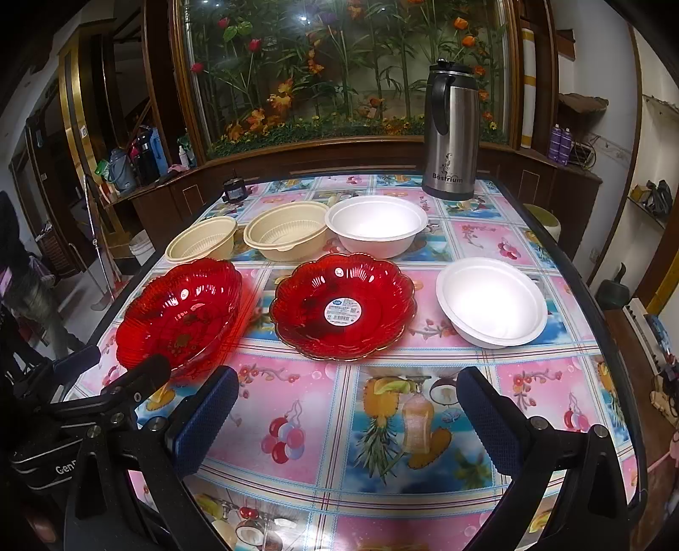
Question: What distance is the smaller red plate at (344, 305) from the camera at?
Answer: 31.4 centimetres

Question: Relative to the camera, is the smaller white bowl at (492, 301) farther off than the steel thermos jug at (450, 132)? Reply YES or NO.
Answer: NO

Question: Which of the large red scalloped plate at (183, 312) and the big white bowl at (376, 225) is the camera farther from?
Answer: the big white bowl

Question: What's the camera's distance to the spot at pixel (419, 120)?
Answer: 109.7 centimetres

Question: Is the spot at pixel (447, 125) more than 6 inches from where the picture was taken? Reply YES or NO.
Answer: YES

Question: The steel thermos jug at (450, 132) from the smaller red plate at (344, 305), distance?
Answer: 40.5 centimetres

